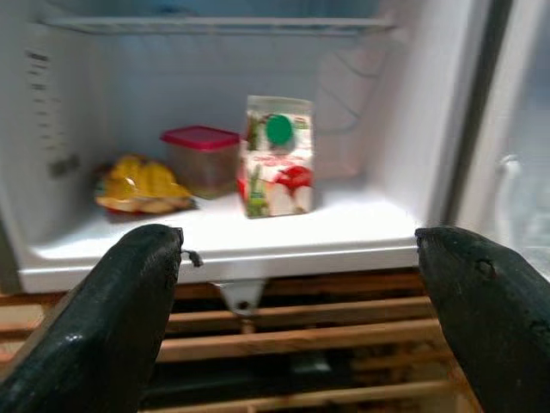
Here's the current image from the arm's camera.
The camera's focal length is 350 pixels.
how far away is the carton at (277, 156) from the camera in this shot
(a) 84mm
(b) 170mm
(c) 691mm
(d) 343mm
(d)
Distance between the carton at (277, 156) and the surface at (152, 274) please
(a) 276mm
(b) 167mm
(a)
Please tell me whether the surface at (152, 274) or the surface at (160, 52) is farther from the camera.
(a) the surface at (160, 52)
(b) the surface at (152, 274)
(a)
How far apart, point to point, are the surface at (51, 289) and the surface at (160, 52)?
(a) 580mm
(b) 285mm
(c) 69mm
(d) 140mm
(b)
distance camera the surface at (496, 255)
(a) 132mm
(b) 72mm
(b)
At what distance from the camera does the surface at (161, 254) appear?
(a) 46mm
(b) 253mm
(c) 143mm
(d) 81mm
(d)
